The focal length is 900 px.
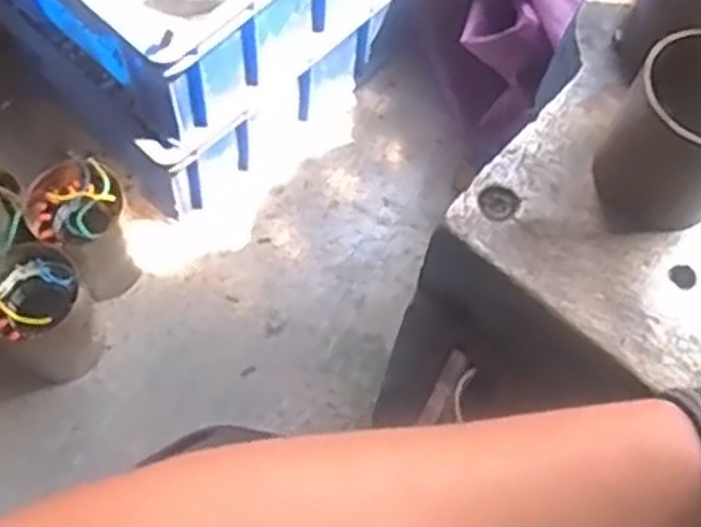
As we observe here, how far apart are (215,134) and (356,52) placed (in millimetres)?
236

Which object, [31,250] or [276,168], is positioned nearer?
[31,250]

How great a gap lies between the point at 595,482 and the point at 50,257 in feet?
2.04

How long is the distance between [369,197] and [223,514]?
2.238 feet

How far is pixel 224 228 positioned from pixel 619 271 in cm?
54.6

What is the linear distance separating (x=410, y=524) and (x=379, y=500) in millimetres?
13

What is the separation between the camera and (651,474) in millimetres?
329

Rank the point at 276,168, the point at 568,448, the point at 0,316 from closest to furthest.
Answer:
the point at 568,448
the point at 0,316
the point at 276,168

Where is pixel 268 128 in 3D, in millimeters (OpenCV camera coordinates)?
(-90, -147, 963)

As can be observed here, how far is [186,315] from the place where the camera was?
0.92 meters

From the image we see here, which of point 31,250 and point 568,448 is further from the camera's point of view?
point 31,250

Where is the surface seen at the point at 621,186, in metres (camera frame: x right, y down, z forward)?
(0.145, -0.043, 0.488)

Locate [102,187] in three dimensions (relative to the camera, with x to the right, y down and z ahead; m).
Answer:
(-0.238, -0.073, 0.850)

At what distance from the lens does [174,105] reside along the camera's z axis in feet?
2.60

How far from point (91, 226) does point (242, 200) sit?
6.87 inches

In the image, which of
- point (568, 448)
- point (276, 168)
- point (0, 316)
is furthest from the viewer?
point (276, 168)

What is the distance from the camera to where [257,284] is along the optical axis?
3.073 feet

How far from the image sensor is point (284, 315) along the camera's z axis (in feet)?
3.03

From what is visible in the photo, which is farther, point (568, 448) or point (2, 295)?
point (2, 295)

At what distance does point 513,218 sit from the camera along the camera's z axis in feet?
1.61

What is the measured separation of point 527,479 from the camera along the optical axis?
0.33 meters

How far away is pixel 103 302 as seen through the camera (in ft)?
3.04

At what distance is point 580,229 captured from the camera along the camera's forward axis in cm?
48.7
